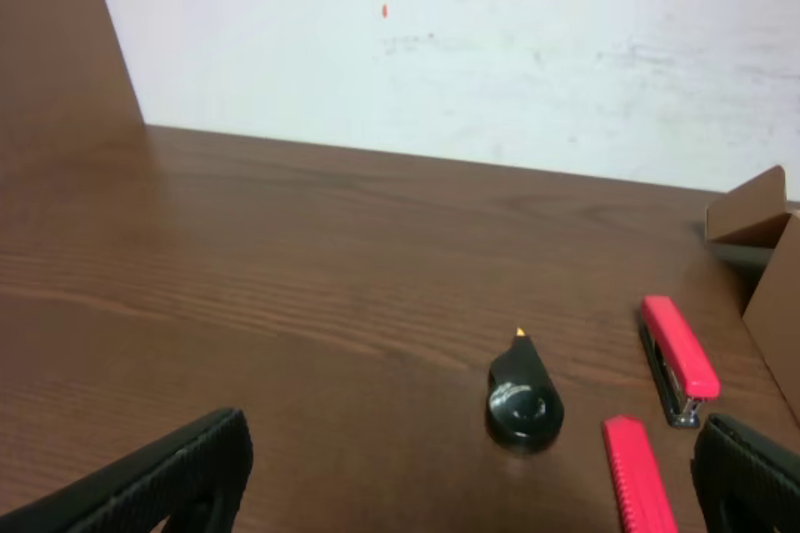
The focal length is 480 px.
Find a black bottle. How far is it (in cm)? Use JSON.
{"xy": [523, 401], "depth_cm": 27.9}
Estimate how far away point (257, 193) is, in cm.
51.9
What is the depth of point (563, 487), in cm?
26.1
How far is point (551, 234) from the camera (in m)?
0.48
